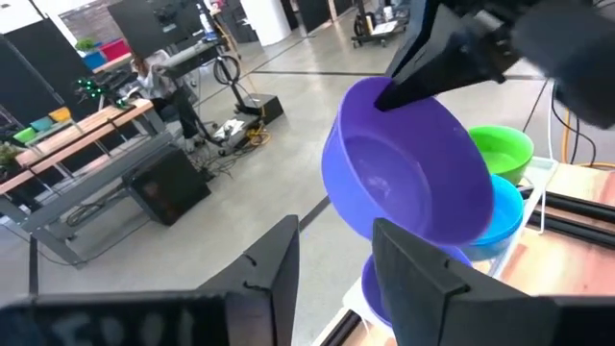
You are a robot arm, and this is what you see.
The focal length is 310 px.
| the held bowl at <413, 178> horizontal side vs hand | right |
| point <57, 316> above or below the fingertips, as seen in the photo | below |
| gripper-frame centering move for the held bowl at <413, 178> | 7 cm to the right, 3 cm down |
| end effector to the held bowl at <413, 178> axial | 13 cm |
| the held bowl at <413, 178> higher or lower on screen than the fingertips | higher |
